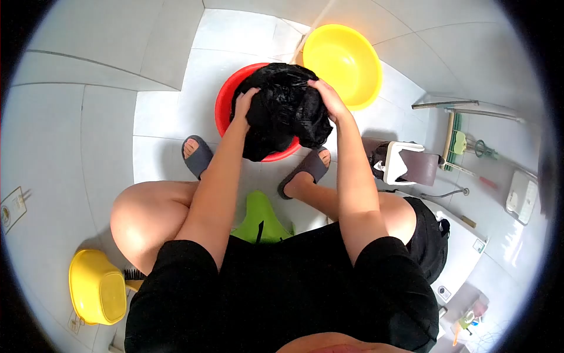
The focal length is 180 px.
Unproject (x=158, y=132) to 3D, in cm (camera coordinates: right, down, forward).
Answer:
(-49.2, -17.3, 63.7)

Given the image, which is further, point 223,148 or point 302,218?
point 302,218

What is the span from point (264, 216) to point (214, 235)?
1.318 feet

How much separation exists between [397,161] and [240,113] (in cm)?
63.2

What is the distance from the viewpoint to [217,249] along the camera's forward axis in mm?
295

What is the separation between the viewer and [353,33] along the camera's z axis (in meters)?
0.52

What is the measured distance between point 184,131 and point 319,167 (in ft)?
1.94

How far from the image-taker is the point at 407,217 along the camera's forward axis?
0.37 m

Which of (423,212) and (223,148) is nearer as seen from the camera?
(223,148)

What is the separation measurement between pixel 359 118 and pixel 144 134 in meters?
1.02

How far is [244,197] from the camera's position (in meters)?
0.78

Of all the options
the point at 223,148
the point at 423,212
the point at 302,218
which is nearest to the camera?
the point at 223,148

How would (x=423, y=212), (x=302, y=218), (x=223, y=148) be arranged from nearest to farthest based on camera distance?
1. (x=223, y=148)
2. (x=423, y=212)
3. (x=302, y=218)

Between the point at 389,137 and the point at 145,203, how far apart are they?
1096 millimetres

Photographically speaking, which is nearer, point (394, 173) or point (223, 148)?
point (223, 148)

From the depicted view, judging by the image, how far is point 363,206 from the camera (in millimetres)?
366

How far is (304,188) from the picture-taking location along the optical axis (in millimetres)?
702

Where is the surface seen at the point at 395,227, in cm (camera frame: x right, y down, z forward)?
(29.3, 13.3, 35.8)

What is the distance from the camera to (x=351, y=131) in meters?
0.41

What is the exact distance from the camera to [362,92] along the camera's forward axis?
0.70m

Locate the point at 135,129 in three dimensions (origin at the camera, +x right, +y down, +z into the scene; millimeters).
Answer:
(-617, -189, 604)

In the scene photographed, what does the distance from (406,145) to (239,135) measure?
25.63 inches

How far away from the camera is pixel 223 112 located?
0.58 metres
